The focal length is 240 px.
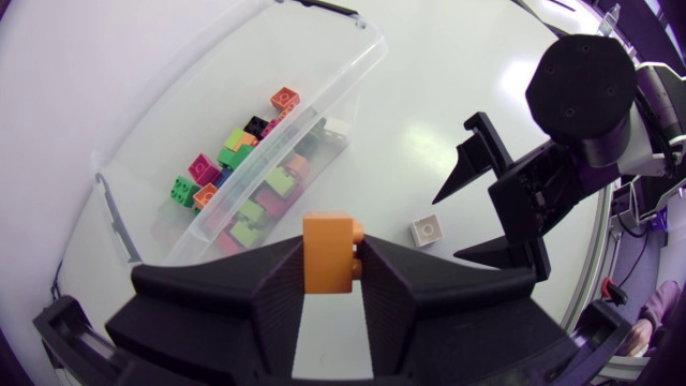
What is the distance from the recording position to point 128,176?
0.355 m

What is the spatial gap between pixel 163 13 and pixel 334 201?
484 millimetres

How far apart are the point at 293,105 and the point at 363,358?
1.165 ft

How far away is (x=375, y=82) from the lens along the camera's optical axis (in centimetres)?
37.4

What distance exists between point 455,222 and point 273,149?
25.3 cm

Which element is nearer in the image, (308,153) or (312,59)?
(308,153)

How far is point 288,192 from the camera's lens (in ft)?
0.857

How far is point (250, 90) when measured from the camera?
1.266 feet

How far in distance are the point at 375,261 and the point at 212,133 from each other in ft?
1.207

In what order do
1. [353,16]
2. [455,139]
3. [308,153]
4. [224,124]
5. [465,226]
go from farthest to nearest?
[224,124]
[455,139]
[465,226]
[308,153]
[353,16]

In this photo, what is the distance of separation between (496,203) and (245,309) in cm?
15.0

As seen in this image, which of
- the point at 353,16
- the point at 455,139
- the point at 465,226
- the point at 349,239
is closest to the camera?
the point at 349,239

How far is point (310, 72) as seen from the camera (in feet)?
1.278

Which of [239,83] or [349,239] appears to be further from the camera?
[239,83]

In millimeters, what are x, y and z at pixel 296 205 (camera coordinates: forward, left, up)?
(311, 47, -39)

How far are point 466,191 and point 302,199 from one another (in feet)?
0.736

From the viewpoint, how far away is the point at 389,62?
388 mm

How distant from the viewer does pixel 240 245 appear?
0.764 feet

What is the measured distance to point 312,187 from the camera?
1.044 feet

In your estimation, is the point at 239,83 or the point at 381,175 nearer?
the point at 381,175

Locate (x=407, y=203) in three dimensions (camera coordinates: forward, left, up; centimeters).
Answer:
(30.1, -9.6, -3.6)

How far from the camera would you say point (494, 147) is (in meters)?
0.176

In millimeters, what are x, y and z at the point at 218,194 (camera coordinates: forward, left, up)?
(133, 68, -12)
